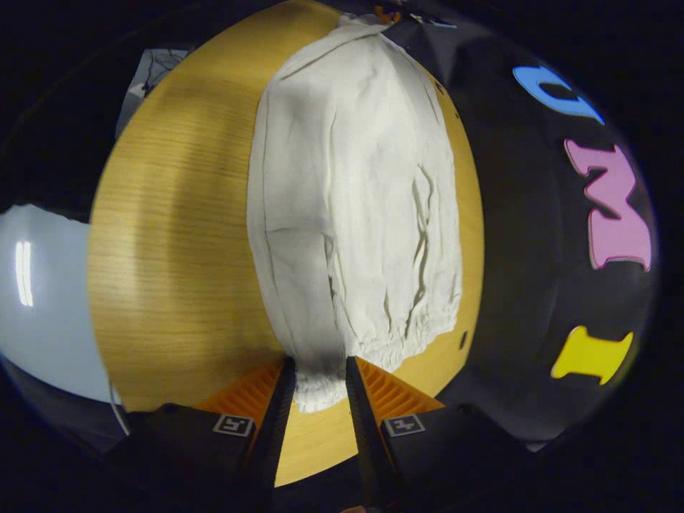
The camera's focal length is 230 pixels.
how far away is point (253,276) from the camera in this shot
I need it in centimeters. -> about 11.0 cm
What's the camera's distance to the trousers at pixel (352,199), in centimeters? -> about 15.1 cm
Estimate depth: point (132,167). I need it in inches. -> about 2.4 in
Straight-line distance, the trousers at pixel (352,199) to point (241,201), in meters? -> about 0.075 m
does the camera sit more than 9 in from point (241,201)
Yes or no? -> no
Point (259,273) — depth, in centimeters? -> about 11.1 cm
